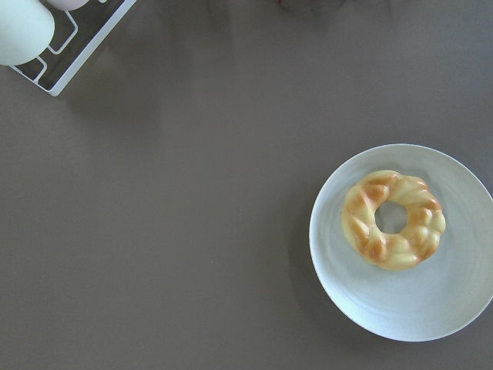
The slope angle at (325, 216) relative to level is 26 deg.
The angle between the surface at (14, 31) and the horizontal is 69 deg.
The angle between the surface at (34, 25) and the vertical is 21 deg.
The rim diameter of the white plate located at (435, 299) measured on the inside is 19.0 cm.
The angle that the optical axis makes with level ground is 79 deg.
